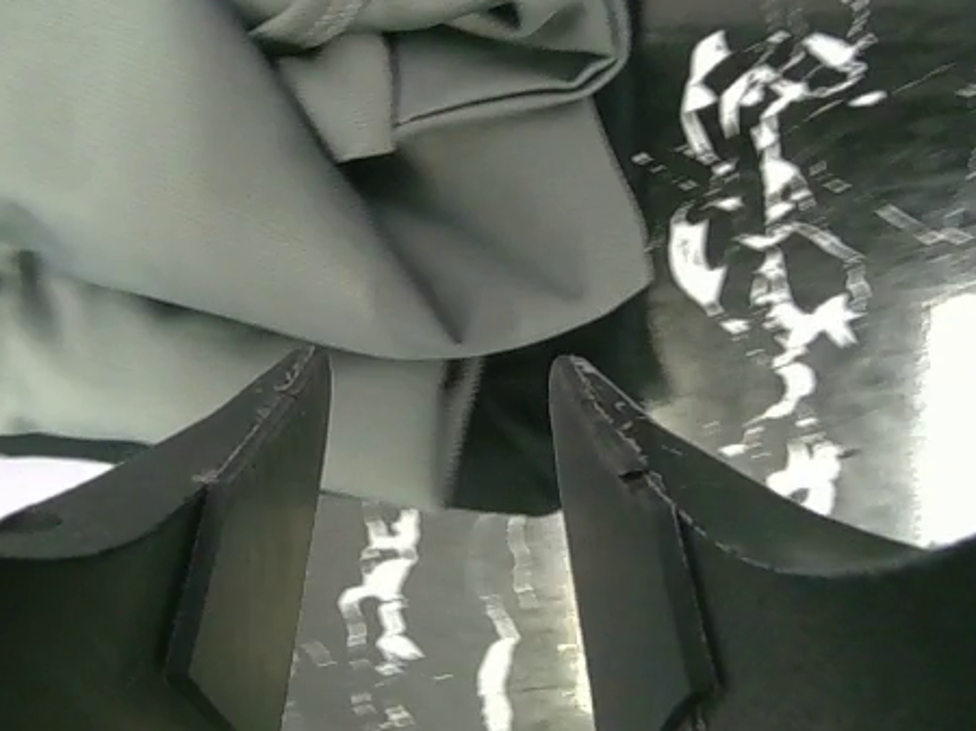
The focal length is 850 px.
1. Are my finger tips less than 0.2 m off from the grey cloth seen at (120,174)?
yes
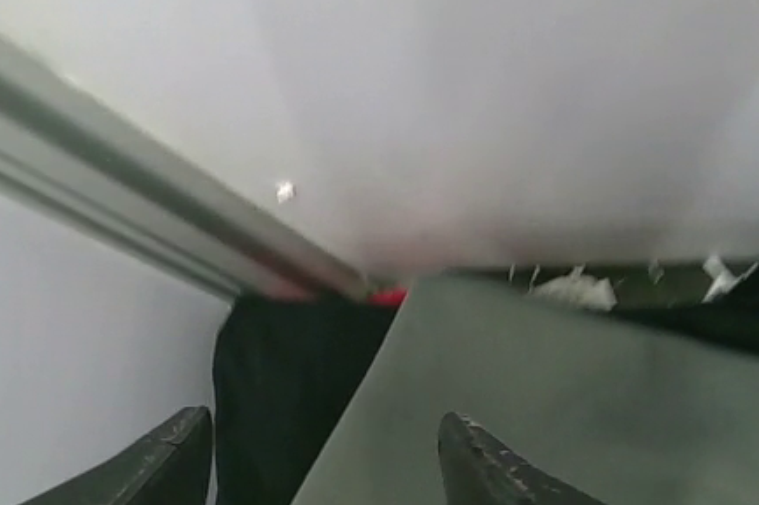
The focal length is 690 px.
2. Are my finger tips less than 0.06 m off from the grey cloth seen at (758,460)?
no
